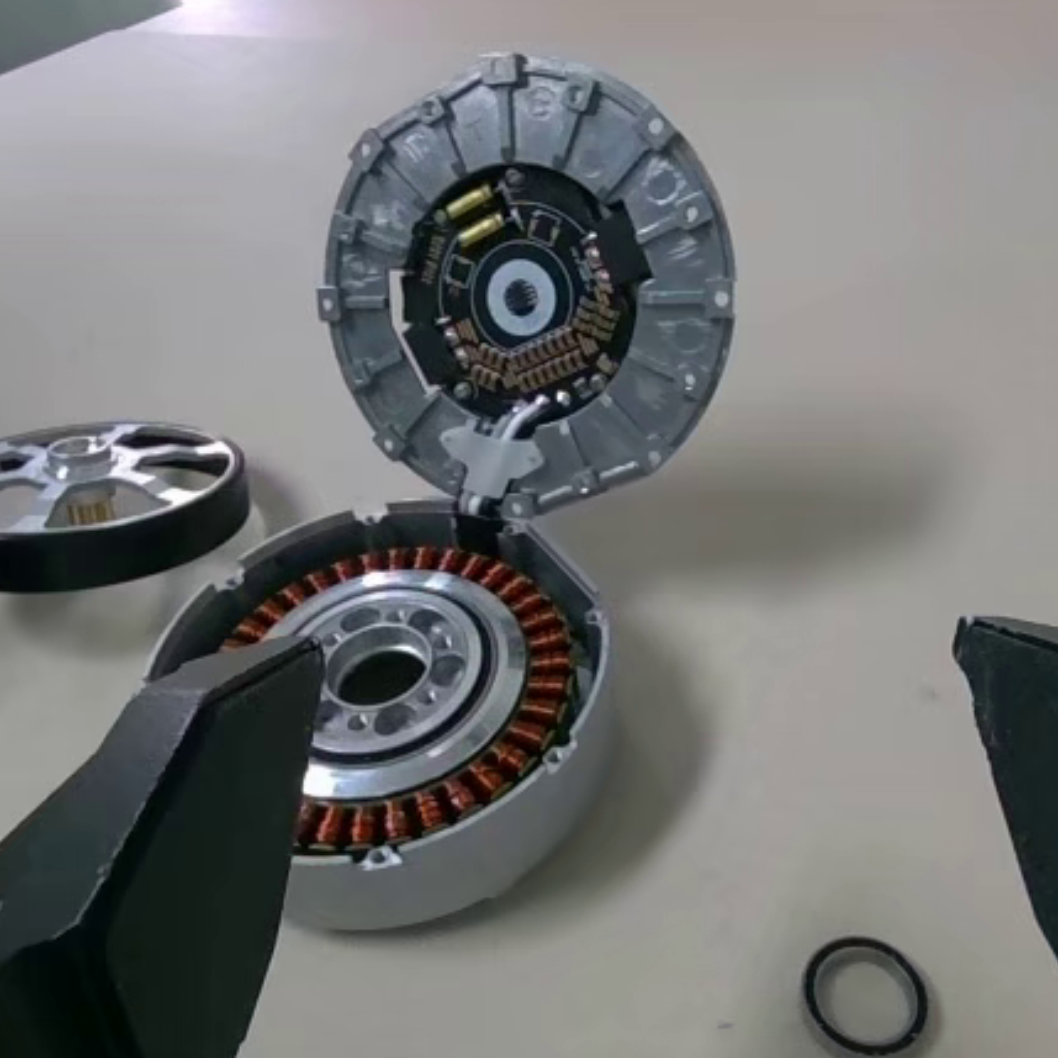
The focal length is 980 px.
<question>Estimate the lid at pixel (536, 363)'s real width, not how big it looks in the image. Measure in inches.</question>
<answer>3.6 in</answer>
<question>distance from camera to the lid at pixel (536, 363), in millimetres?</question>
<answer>217 mm</answer>
